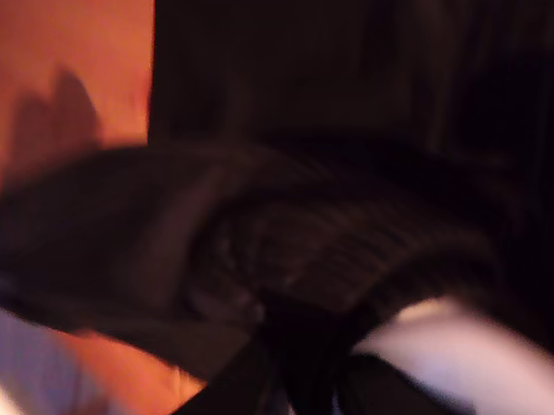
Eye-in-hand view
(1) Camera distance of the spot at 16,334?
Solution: 48.9 cm
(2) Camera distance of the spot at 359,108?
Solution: 26.0 cm
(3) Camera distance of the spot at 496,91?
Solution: 21.8 cm
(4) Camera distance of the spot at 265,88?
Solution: 30.0 cm
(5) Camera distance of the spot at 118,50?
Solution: 39.9 cm
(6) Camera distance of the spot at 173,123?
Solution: 35.6 cm
